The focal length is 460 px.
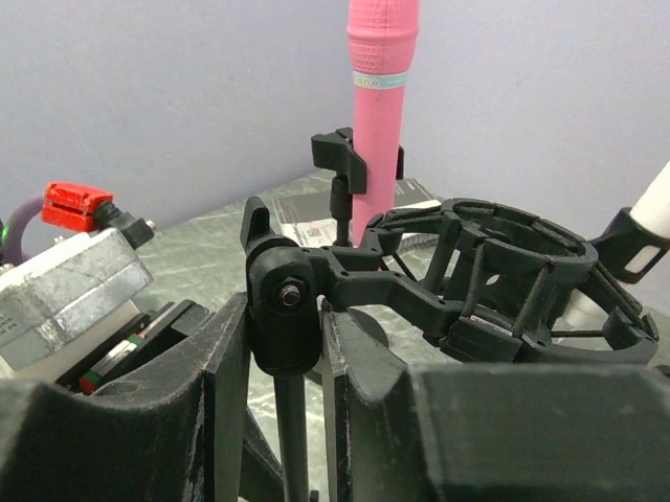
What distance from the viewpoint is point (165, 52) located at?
60.6cm

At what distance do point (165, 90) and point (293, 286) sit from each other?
1.972 ft

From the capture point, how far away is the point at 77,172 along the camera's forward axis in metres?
0.60

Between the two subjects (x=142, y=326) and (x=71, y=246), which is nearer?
(x=71, y=246)

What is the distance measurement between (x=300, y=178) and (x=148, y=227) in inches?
28.36

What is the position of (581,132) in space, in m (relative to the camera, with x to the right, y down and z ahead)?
(0.302, -0.146, 0.574)

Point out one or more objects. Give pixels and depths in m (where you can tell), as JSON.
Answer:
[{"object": "swivel joint", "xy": [282, 298], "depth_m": 0.128}, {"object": "shock mount", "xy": [515, 277]}]

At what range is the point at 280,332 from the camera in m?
0.13

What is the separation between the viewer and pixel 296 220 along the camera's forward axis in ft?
2.33

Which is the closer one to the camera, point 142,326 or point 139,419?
point 139,419

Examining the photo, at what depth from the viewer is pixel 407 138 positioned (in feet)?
2.67

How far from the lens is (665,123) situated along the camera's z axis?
50.2cm

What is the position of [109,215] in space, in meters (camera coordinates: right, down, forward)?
(-0.077, -0.012, 0.150)

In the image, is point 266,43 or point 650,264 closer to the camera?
point 650,264

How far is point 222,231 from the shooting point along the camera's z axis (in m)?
0.70

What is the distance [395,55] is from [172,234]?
0.51 m

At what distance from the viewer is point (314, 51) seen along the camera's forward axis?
2.494 feet

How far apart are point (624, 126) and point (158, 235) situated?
639mm
